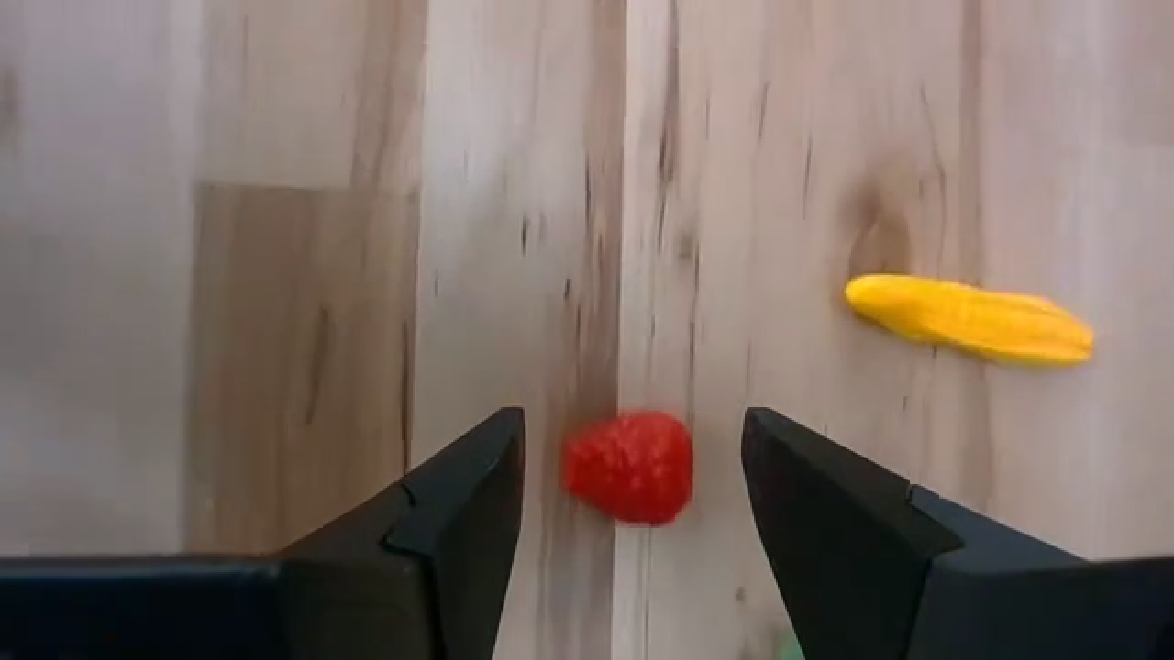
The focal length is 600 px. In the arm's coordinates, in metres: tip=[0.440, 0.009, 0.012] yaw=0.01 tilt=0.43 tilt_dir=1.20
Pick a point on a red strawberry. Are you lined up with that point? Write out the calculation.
Red strawberry: pixel (626, 457)
Spot straight below the gripper: (631, 431)
Offset right in the picture ≈ -0.002 m
Offset up in the picture ≈ -0.005 m
Picture right, in the arm's axes = (cos(yaw), sin(yaw)) = (cos(0.01), sin(0.01)) = (1.000, 0.010)
Picture up, in the arm's axes = (-sin(yaw), cos(yaw)) = (-0.010, 1.000)
Move = offset right × picture right + offset up × picture up = -0.002 × (1.000, 0.010) + (-0.005) × (-0.010, 1.000) = (-0.002, -0.005) m
New position = tip + move = (0.440, 0.009) + (-0.002, -0.005) = (0.438, 0.004) m
Length of the move = √((-0.002)² + (-0.005)²) = 0.005 m
Lined up (within 0.02 m)? 0.005 < 0.02, so yes
